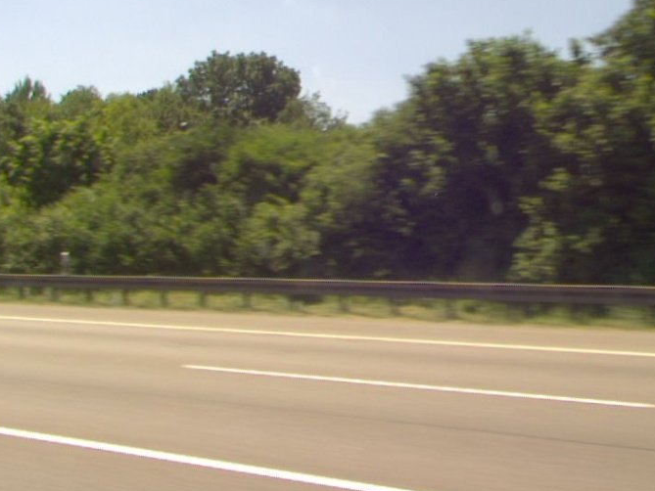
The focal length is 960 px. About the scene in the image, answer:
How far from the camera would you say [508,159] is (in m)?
24.8

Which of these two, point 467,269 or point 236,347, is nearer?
point 236,347

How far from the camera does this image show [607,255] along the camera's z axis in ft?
74.0

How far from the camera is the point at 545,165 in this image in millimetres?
23841

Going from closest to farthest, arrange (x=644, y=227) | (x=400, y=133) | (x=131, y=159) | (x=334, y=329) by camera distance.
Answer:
1. (x=334, y=329)
2. (x=644, y=227)
3. (x=400, y=133)
4. (x=131, y=159)

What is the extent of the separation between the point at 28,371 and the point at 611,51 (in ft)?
58.5

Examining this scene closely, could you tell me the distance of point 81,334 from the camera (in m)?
16.3

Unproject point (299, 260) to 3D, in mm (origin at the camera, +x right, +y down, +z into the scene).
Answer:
(-771, 422, 27520)

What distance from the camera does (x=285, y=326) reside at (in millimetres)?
17646

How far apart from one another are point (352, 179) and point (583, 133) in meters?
7.63

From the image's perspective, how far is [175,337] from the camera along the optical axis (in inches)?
615

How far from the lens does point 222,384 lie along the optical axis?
10.5 m

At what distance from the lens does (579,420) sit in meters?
8.02

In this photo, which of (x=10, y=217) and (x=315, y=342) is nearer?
(x=315, y=342)

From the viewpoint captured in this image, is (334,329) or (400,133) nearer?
(334,329)

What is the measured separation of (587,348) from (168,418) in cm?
717

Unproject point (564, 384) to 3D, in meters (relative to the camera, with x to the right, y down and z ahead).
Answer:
(2.54, 1.43, 10.06)

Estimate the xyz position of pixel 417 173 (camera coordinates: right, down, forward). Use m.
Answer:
(2.72, -2.07, 28.69)

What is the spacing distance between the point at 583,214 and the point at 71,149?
75.2 ft

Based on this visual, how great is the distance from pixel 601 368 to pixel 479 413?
11.2 feet

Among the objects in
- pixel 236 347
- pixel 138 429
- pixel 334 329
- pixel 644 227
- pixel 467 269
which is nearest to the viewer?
pixel 138 429

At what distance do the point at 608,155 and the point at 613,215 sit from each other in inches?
71.9

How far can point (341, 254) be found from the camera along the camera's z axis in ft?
89.8
